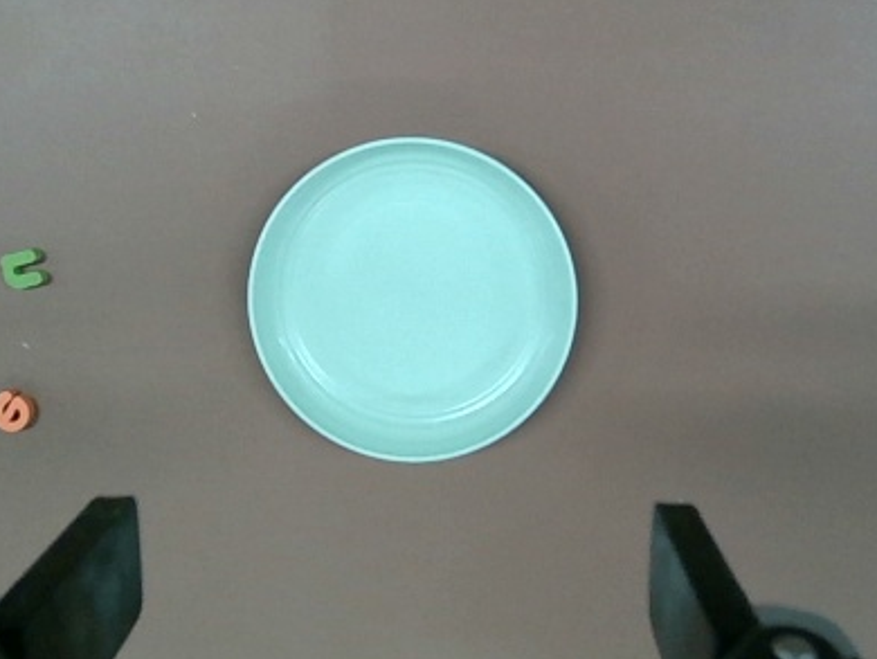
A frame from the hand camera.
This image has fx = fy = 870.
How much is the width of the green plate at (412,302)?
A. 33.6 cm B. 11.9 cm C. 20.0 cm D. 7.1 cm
C.

